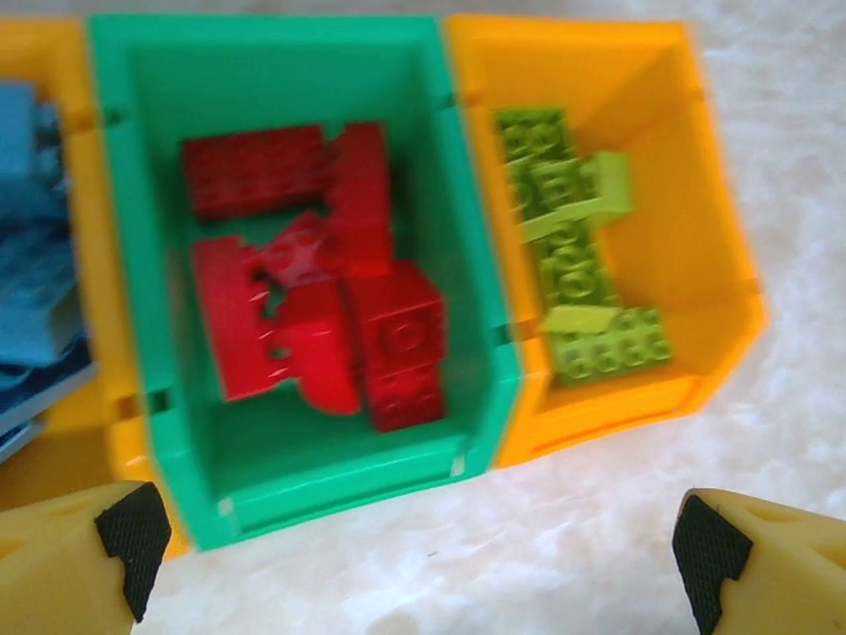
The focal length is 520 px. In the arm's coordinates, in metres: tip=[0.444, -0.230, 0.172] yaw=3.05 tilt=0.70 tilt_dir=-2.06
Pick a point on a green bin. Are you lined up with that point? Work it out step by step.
Green bin: pixel (266, 60)
Going straight down, the gripper lands at: (328, 462)
Offset right in the image ≈ -0.031 m
Offset up in the image ≈ 0.142 m
Image right, in the arm's axes = (cos(yaw), sin(yaw)) = (cos(3.05), sin(3.05)) = (-0.996, 0.091)
Image up, in the arm's axes = (-sin(yaw), cos(yaw)) = (-0.091, -0.996)
Move = offset right * image right + offset up * image up = -0.031 * (-0.996, 0.091) + 0.142 * (-0.091, -0.996) = (0.018, -0.144) m
New position = tip + move = (0.444, -0.230) + (0.018, -0.144) = (0.462, -0.374) m
Distance to move = sqrt(0.018^2 + (-0.144)^2) = 0.145 m
Lined up (within 0.02 m)? 0.145 >= 0.02, so no
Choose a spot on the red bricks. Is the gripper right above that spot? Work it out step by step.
Red bricks: pixel (319, 278)
Going straight down, the gripper lands at: (328, 462)
Offset right in the image ≈ -0.004 m
Offset up in the image ≈ 0.075 m
Image right, in the arm's axes = (cos(yaw), sin(yaw)) = (cos(3.05), sin(3.05)) = (-0.996, 0.091)
Image up, in the arm's axes = (-sin(yaw), cos(yaw)) = (-0.091, -0.996)
Move = offset right * image right + offset up * image up = -0.004 * (-0.996, 0.091) + 0.075 * (-0.091, -0.996) = (-0.003, -0.075) m
New position = tip + move = (0.444, -0.230) + (-0.003, -0.075) = (0.441, -0.305) m
Distance to move = sqrt((-0.003)^2 + (-0.075)^2) = 0.075 m
Lined up (within 0.02 m)? 0.075 >= 0.02, so no
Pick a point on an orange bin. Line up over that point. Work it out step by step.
Orange bin: pixel (694, 199)
Going straight down, the gripper lands at: (328, 462)
Offset right in the image ≈ 0.159 m
Offset up in the image ≈ 0.114 m
Image right, in the arm's axes = (cos(yaw), sin(yaw)) = (cos(3.05), sin(3.05)) = (-0.996, 0.091)
Image up, in the arm's axes = (-sin(yaw), cos(yaw)) = (-0.091, -0.996)
Move = offset right * image right + offset up * image up = 0.159 * (-0.996, 0.091) + 0.114 * (-0.091, -0.996) = (-0.169, -0.099) m
New position = tip + move = (0.444, -0.230) + (-0.169, -0.099) = (0.275, -0.329) m
Distance to move = sqrt((-0.169)^2 + (-0.099)^2) = 0.196 m
Already lined up (within 0.02 m)? 0.196 >= 0.02, so no
